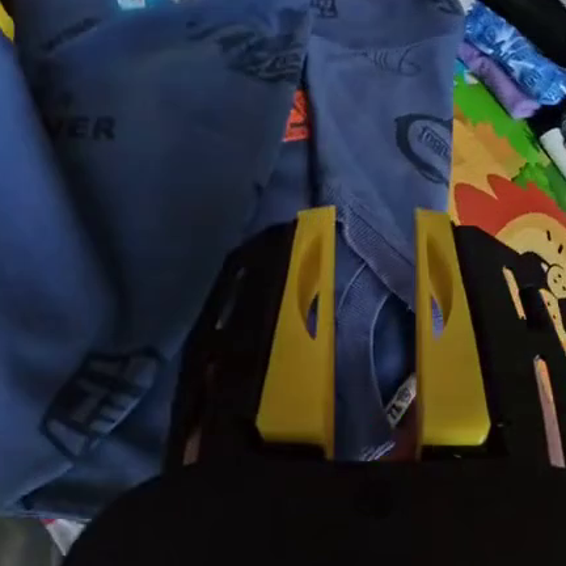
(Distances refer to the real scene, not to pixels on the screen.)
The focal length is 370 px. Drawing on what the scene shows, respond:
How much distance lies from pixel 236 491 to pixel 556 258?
404mm

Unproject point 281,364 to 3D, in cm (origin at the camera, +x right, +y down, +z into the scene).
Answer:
(-0.1, 1.7, 7.6)

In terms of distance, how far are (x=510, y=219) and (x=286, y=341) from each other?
344 millimetres

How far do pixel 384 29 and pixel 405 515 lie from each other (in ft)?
1.580

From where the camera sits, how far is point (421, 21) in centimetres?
36.5

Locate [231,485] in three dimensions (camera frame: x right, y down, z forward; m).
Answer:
(-0.009, 0.032, 0.055)

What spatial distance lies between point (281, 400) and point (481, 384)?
3.9 centimetres

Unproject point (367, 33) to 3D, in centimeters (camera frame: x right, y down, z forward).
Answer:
(8.9, -29.5, 36.4)

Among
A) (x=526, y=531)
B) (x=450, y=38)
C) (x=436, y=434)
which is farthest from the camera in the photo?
(x=450, y=38)

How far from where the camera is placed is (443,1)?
1.211 feet

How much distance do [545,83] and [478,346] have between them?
48.6cm

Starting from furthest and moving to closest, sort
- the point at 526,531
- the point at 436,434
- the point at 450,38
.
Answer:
the point at 450,38, the point at 436,434, the point at 526,531

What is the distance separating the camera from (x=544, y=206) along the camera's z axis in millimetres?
358

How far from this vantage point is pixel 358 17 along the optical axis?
0.380 metres

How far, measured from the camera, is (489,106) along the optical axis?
1.376 feet

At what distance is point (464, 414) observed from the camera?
61 mm

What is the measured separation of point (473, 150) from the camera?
0.357 metres

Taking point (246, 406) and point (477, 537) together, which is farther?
point (246, 406)

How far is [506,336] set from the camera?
0.069 meters

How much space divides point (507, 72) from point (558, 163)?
0.154 m

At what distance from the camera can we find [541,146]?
42.6 cm

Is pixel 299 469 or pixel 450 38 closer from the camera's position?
pixel 299 469
